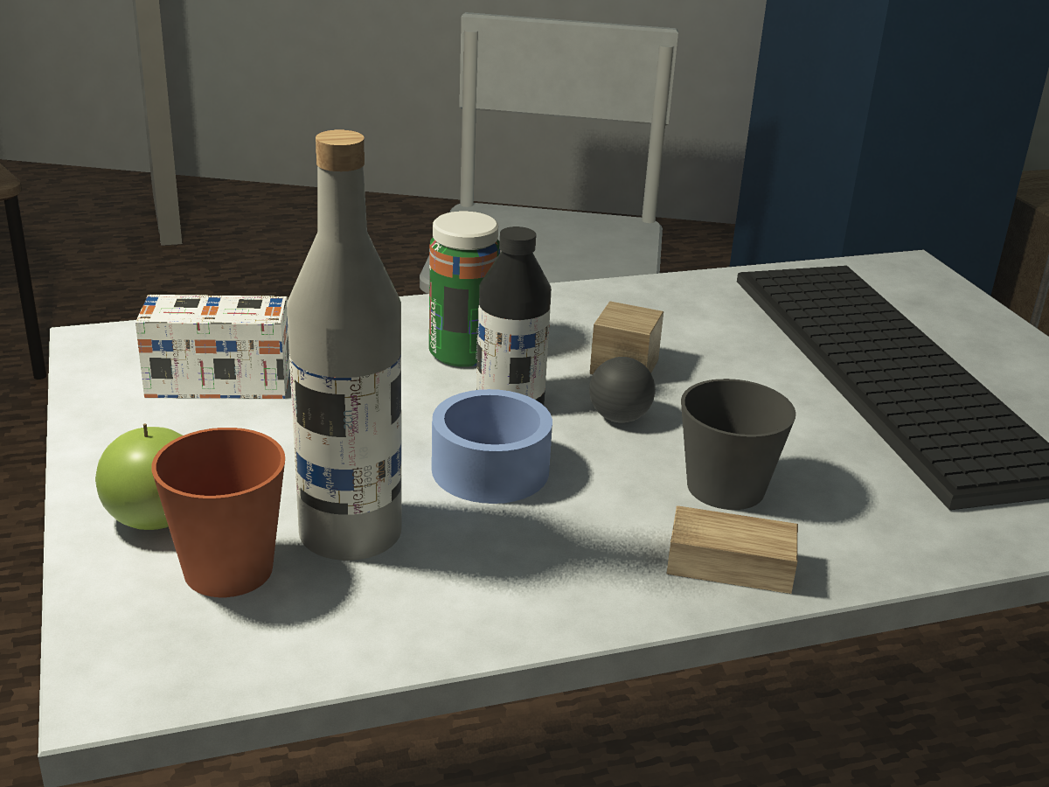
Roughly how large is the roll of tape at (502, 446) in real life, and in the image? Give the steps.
Actual size ~ 9.2 cm
Opposite edges: (432, 446), (550, 446)
Size in the image = 550 - 432 = 118 px
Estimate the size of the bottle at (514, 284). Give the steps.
Actual size ~ 13.9 cm
Opposite edges: (509, 390), (518, 227)
Size in the image = sqrt((518 - 509)**2 + (390 - 227)**2) = 163 px
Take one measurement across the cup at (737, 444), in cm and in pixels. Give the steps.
Actual size ~ 7.5 cm
Opposite edges: (684, 444), (784, 444)
Size in the image = 784 - 684 = 100 px
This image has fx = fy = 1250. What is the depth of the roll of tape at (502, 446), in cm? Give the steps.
Distance from the camera = focal length * actual size / size in the image = 1250 * 9.2 / 118 = 97.5 cm
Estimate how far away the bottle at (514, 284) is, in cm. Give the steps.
Distance from the camera = focal length * actual size / size in the image = 1250 * 13.9 / 163 = 106.6 cm
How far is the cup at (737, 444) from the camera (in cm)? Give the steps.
Distance from the camera = focal length * actual size / size in the image = 1250 * 7.5 / 100 = 93.8 cm
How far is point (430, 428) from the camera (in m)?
1.063
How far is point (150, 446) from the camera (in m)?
0.890
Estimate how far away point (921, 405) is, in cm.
110.3
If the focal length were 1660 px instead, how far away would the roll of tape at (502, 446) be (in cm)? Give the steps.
Distance from the camera = focal length * actual size / size in the image = 1660 * 9.2 / 118 = 129.4 cm
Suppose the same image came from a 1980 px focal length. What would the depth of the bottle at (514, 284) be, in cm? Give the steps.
Distance from the camera = focal length * actual size / size in the image = 1980 * 13.9 / 163 = 168.8 cm
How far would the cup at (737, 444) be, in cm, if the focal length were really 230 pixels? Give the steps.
Distance from the camera = focal length * actual size / size in the image = 230 * 7.5 / 100 = 17.2 cm
